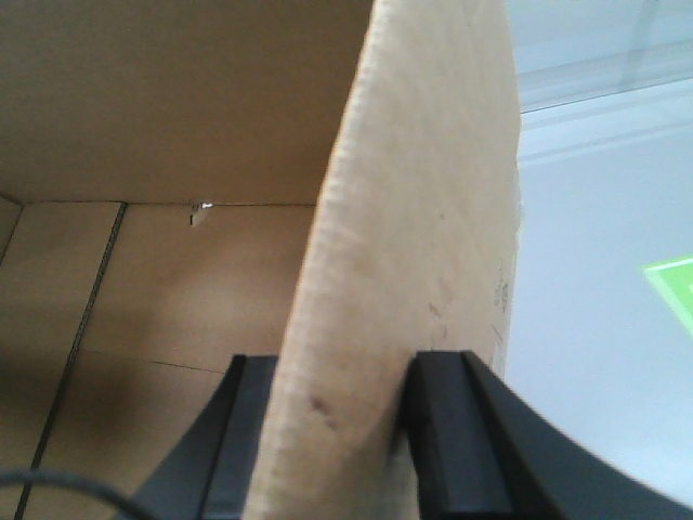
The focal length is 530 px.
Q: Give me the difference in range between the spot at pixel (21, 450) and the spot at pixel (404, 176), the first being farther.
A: About 0.277 metres
